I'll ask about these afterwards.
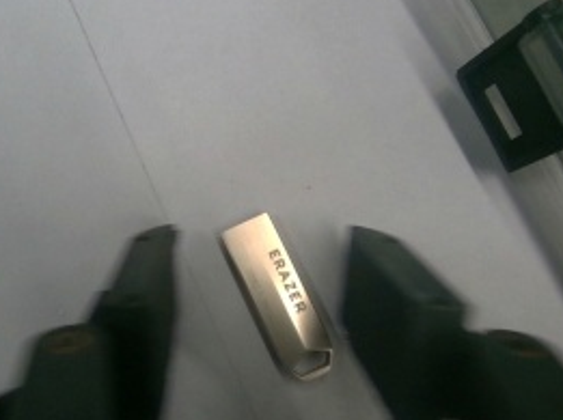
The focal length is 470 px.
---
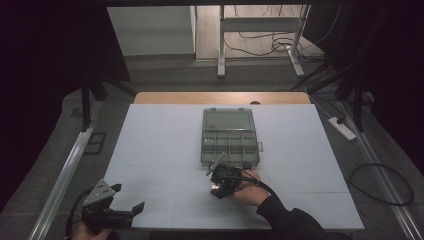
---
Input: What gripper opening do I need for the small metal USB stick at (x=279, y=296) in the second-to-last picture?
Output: 13 millimetres
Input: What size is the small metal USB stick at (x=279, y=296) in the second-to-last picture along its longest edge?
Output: 38 millimetres
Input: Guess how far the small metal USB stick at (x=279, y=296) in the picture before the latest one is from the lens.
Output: 107 millimetres
